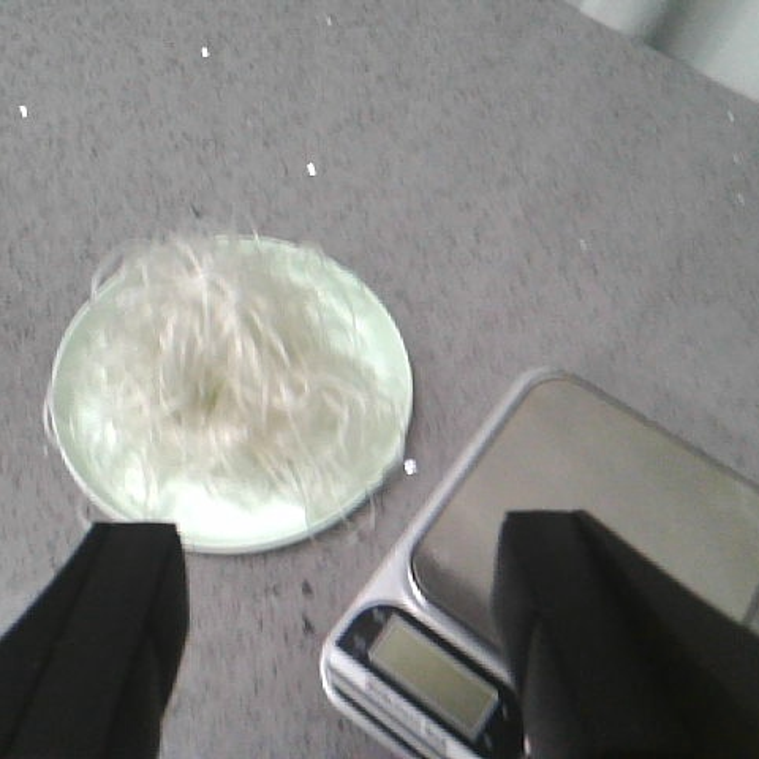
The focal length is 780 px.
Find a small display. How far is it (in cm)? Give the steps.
Position in the image: (402, 652)
Endpoints: (418, 696), (449, 654)
Size in pixels = sqrt((449 - 418)^2 + (696 - 654)^2) = 52 px
Physical size: about 2.2 cm
Depth = focal length * physical size / size in pixels = 780 * 2.2 / 52 = 33.0 cm
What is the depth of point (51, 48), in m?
0.540
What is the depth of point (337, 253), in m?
0.470
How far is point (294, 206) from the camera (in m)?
0.486
